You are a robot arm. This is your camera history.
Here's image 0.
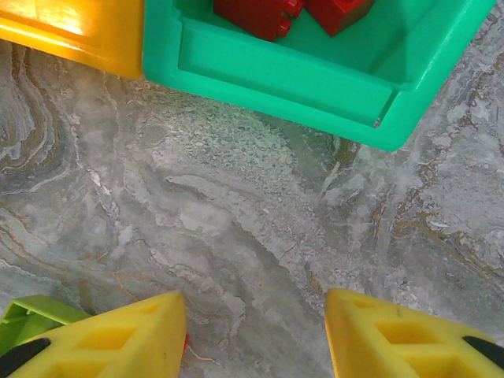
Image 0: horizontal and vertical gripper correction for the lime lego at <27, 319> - 8.9 cm to the left, 2.5 cm down
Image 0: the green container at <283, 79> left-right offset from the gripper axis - 1.2 cm to the right
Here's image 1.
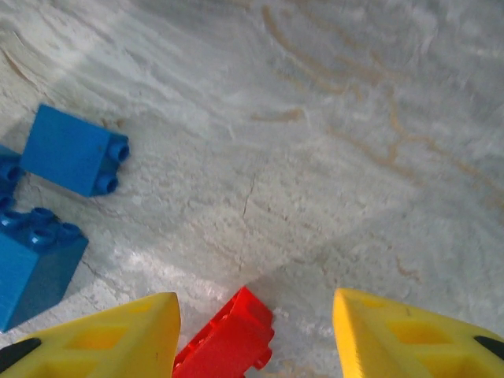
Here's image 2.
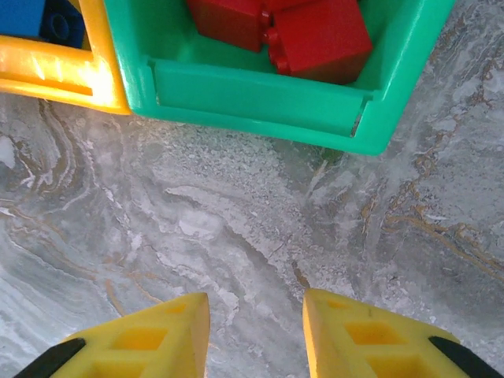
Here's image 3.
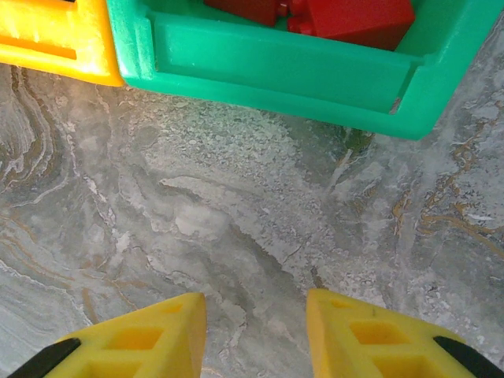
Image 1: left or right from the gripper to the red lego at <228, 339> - Left
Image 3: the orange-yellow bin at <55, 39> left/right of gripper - Left
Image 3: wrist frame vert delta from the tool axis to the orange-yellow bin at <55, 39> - 7.4 cm up
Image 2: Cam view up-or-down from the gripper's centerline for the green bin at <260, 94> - Up
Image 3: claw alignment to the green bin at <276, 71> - 0.7 cm to the right, 6.3 cm up
